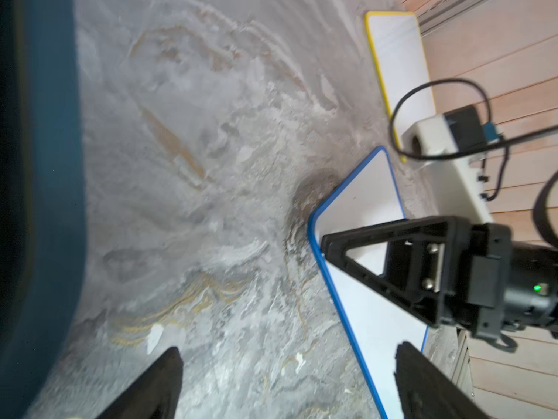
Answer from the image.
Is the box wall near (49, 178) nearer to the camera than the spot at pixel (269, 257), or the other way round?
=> box wall near (49, 178)
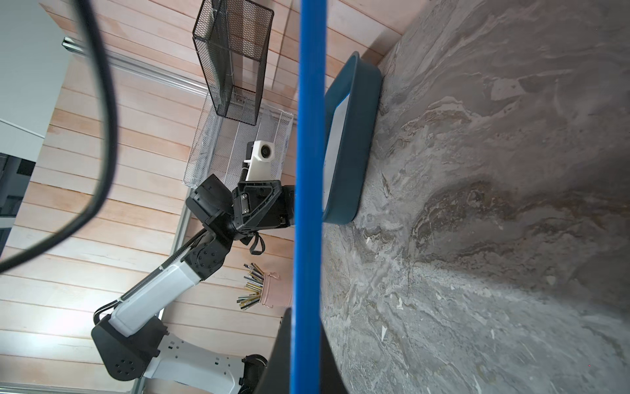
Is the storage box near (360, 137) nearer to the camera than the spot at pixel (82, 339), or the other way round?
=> storage box near (360, 137)
